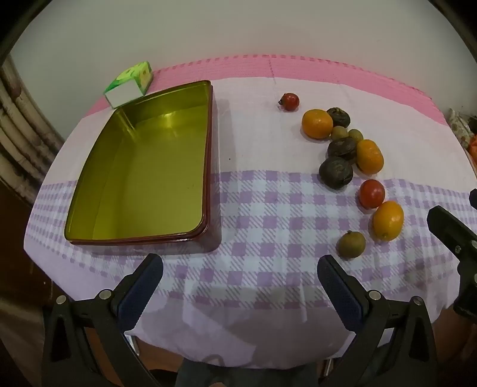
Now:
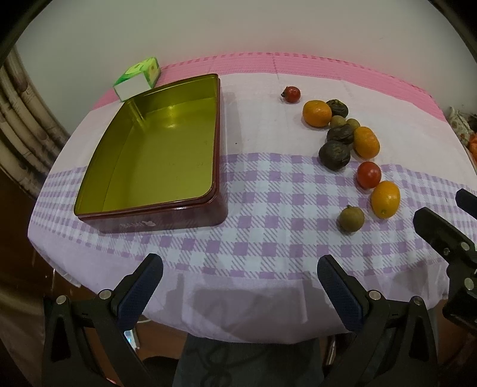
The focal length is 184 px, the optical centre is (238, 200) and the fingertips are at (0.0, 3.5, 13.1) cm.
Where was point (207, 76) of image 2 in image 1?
[199, 83]
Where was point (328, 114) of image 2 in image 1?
[328, 125]
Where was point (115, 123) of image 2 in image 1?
[104, 135]
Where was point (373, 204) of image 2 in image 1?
[375, 226]
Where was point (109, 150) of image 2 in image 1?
[99, 165]
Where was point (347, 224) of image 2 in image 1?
[347, 252]
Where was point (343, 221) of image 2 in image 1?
[343, 248]
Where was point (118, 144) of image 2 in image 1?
[108, 157]
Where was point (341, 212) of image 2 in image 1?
[341, 237]
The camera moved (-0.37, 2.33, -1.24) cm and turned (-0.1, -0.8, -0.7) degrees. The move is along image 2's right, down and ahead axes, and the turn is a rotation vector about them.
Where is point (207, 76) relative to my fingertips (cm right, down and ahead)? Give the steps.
Match in image 1: (199, 83)
Lens distortion: too large to triangulate
Depth by eye: about 24.5 cm
Right of the camera: about -5.1 cm
Down from the camera: about -20.0 cm
Offset = (right, down, depth) - fingertips = (-5.1, -20.0, 24.5) - (0.0, 3.5, 13.1) = (-5.1, -23.5, 11.4) cm
Between the fingers? no
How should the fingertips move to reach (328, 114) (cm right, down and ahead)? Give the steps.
Match in image 1: (328, 125)
Lens distortion: too large to triangulate
Depth by eye: about 20.7 cm
Right of the camera: about 12.0 cm
Down from the camera: about -11.6 cm
Offset = (right, down, depth) - fingertips = (12.0, -11.6, 20.7) - (0.0, 3.5, 13.1) = (12.0, -15.1, 7.6) cm
Between the fingers? no
